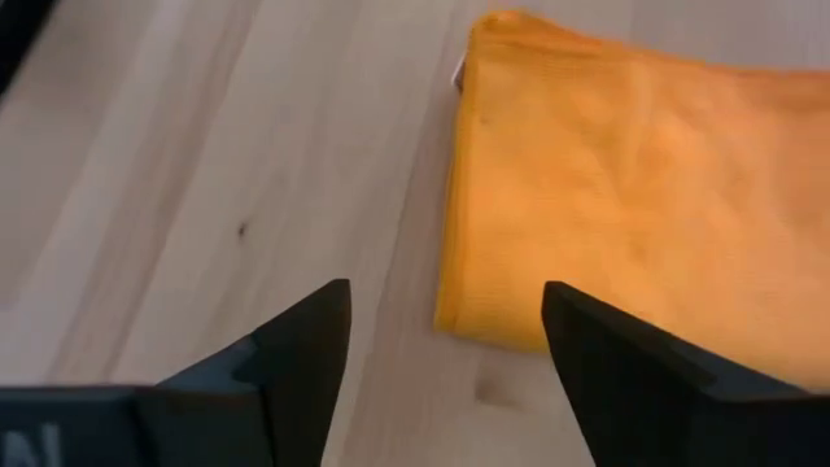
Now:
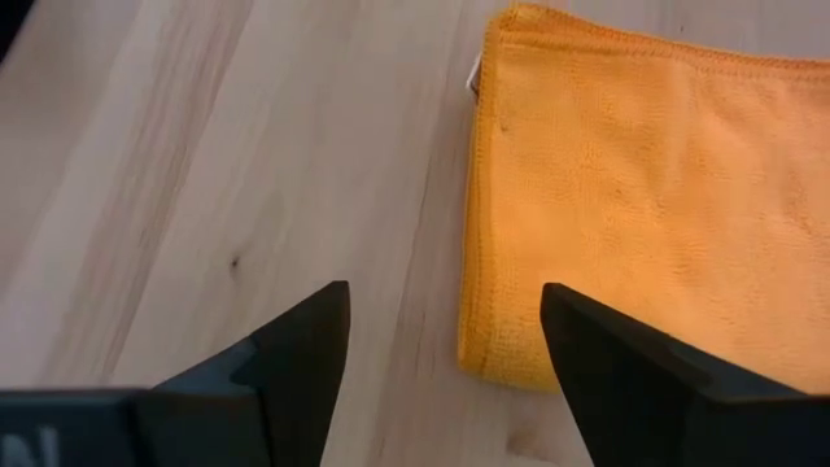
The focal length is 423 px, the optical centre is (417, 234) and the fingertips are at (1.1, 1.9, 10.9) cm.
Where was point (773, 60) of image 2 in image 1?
[724, 66]
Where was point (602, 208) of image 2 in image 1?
[568, 196]
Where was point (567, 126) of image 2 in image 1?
[540, 121]
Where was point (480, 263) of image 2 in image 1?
[459, 244]
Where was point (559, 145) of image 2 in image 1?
[533, 138]
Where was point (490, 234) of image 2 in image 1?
[468, 217]
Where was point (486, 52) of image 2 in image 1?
[471, 51]
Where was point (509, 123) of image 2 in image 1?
[488, 117]
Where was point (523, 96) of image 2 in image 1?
[502, 92]
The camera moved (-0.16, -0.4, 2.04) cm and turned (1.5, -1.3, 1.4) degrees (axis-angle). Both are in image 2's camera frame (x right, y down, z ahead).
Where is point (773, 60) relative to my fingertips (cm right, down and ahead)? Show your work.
Same point in image 1: (724, 66)
Lens distortion: small
Corrected for the turn = (724, 66) rotated by (-1.5, 1.3, -1.4) degrees = (731, 68)
Shift in x = 731 − 773 = -42 px
Pixels from centre = 731 − 417 = 314 px
Depth = (focal length × move right − pixels from centre × move ahead) ÷ shift = (423 × (-0.16) − 314 × 2.04) ÷ (-42) = (-67.68 − 640.56) ÷ (-42) = -708.24 ÷ (-42) = 16.9 cm
Right of the camera ≈ 14.4 cm
Down from the camera ≈ -7.1 cm
From the fingertips = (right, down, depth) − fingertips = (14.4, -7.1, 16.9) − (1.1, 1.9, 10.9) = (13.3, -9.0, 6.0) cm
Between the fingers? no
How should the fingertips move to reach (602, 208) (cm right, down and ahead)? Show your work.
Same point in image 1: (568, 196)
Lens distortion: small
Corrected for the turn = (568, 196) rotated by (-1.5, 1.3, -1.4) degrees = (578, 203)
Shift in x = 578 − 602 = -24 px
Pixels from centre = 578 − 417 = 161 px
Depth = (focal length × move right − pixels from centre × move ahead) ÷ shift = (423 × (-0.16) − 161 × 2.04) ÷ (-24) = (-67.68 − 328.44) ÷ (-24) = -396.12 ÷ (-24) = 16.5 cm
Right of the camera = (x − centre x) × depth ÷ focal length = (602 − 417) × 16.5 ÷ 423 = 7.2 cm
Down from the camera = (y − centre y) × depth ÷ focal length = (208 − 234) × 16.5 ÷ 423 = -1.0 cm
From the fingertips = (right, down, depth) − fingertips = (7.2, -1.0, 16.5) − (1.1, 1.9, 10.9) = (6.1, -2.9, 5.6) cm
Between the fingers? no
